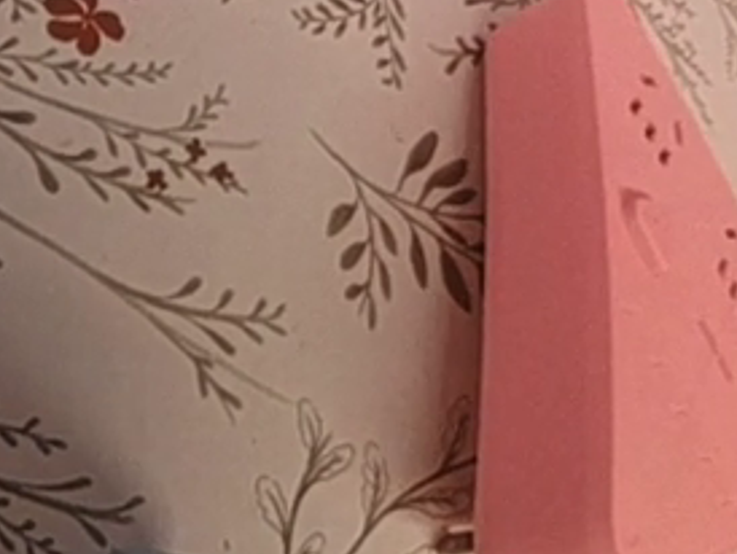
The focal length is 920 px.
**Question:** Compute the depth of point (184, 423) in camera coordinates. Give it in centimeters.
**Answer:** 15.4cm

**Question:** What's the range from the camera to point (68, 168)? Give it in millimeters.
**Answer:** 149mm

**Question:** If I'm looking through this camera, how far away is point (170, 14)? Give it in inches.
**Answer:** 6.6in

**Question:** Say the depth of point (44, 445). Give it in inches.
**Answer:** 5.5in

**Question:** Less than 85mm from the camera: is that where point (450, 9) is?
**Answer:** nope

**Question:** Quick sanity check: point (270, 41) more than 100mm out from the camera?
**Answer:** yep

